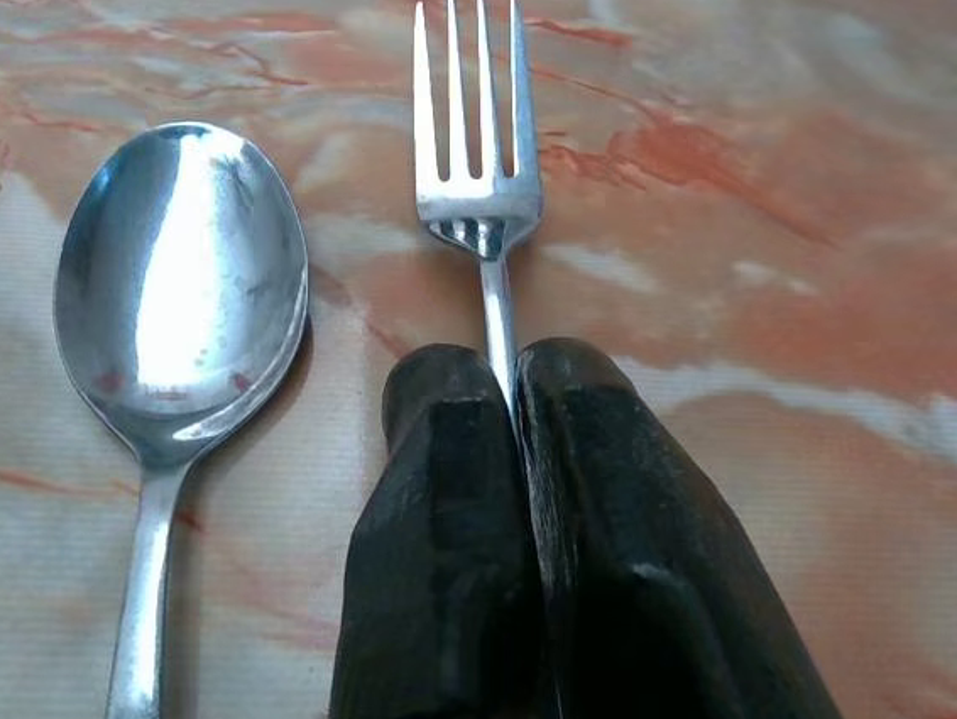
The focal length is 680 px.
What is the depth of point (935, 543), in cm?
10.2
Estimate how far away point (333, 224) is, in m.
0.128
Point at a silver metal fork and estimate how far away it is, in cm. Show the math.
Pixel: (481, 214)
Edge pixels: (418, 211), (542, 205)
Size in pixels = √((542 - 418)² + (211 - 205)²) = 124 px
True size ≈ 2.3 cm
Depth = focal length × true size / size in pixels = 680 × 2.3 / 124 = 12.6 cm
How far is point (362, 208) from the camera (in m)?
0.134
